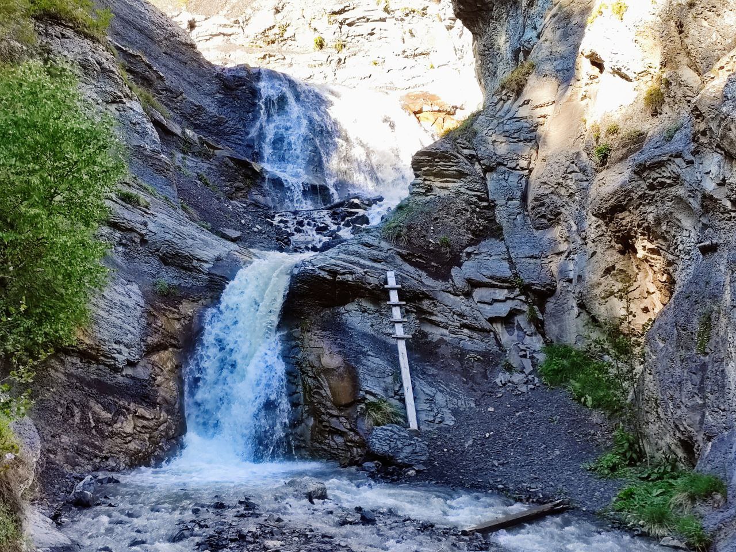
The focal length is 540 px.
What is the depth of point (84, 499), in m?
7.605
